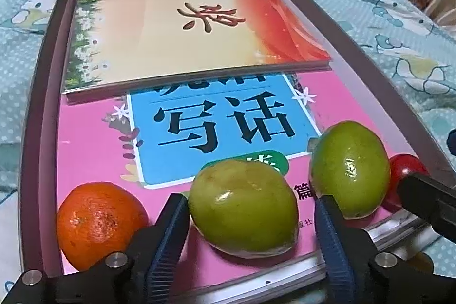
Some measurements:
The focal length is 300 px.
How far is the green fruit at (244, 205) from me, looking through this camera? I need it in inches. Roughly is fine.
Approximately 4 inches.

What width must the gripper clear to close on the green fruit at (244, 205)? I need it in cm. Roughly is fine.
4 centimeters, roughly.

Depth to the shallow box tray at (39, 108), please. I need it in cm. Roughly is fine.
It's about 14 centimeters away.

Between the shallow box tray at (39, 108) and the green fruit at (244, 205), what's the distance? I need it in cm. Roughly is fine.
Around 13 centimeters, point to point.

